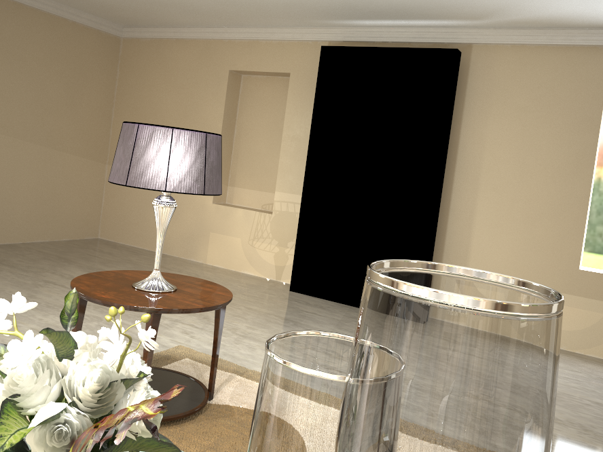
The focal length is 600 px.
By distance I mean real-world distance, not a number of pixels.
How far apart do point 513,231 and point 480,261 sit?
1.15 ft

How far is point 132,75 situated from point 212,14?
150 cm

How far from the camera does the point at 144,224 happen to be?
21.0ft

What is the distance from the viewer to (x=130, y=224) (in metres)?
6.50

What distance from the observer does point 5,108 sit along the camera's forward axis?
5.43 m

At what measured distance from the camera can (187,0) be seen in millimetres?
4965

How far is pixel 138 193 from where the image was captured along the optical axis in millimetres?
6429

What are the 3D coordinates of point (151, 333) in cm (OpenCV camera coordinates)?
(-29, 20, 115)

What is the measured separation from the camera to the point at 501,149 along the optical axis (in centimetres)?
468

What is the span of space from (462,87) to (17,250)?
4.15 meters

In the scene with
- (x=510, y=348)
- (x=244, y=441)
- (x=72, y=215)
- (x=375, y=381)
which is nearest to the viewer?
(x=510, y=348)

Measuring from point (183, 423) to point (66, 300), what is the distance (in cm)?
145

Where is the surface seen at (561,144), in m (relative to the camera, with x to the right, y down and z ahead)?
(1.94, -0.61, 4.49)

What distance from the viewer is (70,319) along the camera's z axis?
3.81ft

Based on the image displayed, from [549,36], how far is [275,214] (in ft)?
9.03

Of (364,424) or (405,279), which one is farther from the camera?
(405,279)

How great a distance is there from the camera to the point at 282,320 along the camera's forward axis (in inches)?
169

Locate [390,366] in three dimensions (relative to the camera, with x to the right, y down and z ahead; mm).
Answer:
(97, 154, 675)

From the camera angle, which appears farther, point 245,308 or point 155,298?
point 245,308

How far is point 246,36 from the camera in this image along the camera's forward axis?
5696mm

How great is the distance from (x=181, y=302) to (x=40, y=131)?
4174 millimetres

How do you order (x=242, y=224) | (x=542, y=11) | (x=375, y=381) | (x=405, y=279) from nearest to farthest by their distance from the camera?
(x=375, y=381) < (x=405, y=279) < (x=542, y=11) < (x=242, y=224)
